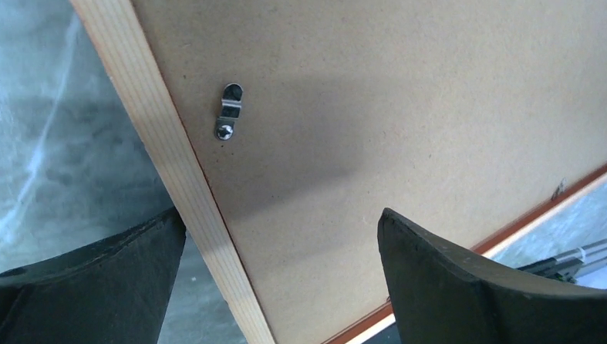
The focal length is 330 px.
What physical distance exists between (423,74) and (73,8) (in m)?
0.154

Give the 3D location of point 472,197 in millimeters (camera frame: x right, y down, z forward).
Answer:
(131, 20, 261)

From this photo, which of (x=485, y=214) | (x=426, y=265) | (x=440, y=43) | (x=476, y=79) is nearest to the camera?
(x=426, y=265)

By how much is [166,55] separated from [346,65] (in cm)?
7.8

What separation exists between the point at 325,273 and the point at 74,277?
16.4cm

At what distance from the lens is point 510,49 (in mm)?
201

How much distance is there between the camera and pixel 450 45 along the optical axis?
0.176 metres

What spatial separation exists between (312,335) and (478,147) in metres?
0.179

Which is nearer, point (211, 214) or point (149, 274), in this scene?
point (149, 274)

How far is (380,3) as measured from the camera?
14.5 centimetres

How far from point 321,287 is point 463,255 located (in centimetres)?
14.3

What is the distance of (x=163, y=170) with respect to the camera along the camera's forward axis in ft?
0.416

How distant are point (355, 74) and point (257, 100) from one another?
4.9 centimetres

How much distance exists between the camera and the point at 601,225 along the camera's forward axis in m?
0.497

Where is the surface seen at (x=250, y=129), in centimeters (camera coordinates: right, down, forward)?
(-2.3, -1.8, 14.3)

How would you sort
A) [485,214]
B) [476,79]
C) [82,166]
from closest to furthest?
[82,166], [476,79], [485,214]

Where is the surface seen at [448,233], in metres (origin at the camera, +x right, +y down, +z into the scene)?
(0.116, 0.049, 0.268)

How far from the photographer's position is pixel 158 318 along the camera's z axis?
4.64 inches

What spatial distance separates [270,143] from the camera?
15.1 cm

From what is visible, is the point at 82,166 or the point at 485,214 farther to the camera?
the point at 485,214

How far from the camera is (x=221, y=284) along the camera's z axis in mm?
172

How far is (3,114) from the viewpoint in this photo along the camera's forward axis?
102 mm

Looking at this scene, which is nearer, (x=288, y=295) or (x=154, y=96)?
(x=154, y=96)
